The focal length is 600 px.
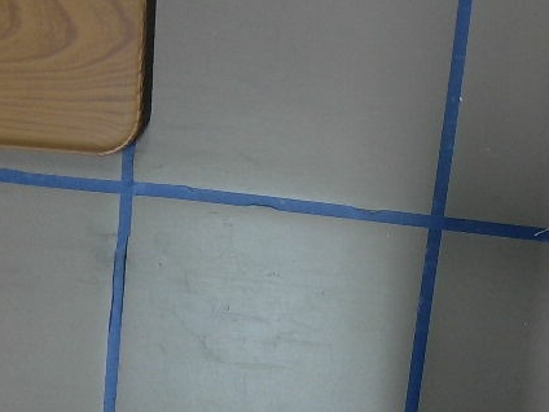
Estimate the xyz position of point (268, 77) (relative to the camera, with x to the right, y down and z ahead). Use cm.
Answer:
(-0.4, -9.6, 45.7)

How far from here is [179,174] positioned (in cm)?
47.2

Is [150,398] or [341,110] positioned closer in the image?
[341,110]

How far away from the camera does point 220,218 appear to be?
0.469 metres

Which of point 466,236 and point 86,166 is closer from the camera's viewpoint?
point 466,236

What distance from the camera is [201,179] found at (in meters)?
0.470

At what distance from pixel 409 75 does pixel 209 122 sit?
155 millimetres

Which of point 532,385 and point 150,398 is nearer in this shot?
point 532,385

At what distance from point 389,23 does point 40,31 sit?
0.869ft

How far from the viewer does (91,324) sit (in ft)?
1.610

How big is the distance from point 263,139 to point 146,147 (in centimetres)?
9.1

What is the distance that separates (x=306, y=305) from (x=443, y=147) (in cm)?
15.9

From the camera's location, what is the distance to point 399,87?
17.35 inches

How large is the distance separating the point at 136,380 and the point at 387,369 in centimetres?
20.1

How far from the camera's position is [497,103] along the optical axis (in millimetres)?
429

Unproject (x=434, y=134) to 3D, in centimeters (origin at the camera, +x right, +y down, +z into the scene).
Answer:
(11.8, -5.3, 43.8)

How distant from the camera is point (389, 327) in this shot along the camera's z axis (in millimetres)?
450

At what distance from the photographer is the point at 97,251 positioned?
19.17 inches

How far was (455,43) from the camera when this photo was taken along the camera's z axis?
0.432m

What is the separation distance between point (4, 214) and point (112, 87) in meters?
0.135

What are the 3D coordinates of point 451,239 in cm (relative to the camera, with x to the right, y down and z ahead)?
(13.2, 2.5, 43.9)
